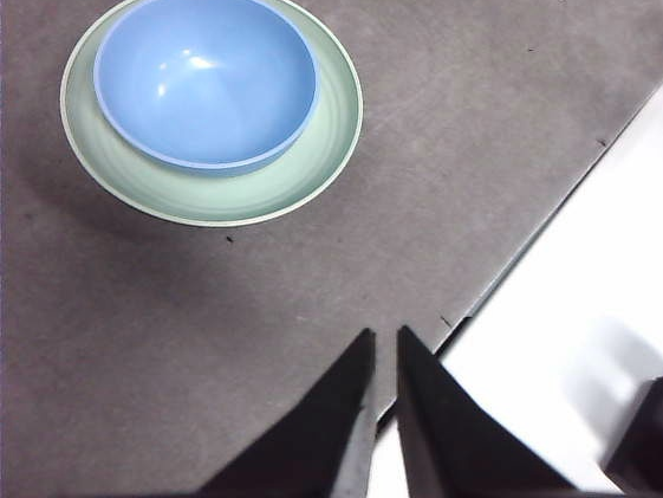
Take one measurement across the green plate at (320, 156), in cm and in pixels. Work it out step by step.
Real size: about 19.8 cm
Opposite edges: (60, 104), (362, 104)
Apparent size = 362 - 60 = 302 px
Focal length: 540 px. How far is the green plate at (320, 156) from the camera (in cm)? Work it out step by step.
Distance from the camera = focal length * real size / apparent size = 540 * 19.8 / 302 = 35.4 cm
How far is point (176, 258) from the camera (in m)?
0.353
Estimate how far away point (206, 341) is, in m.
0.336
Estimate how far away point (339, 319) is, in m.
0.359
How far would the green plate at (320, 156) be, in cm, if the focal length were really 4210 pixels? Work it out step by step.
Distance from the camera = focal length * real size / apparent size = 4210 * 19.8 / 302 = 276.0 cm
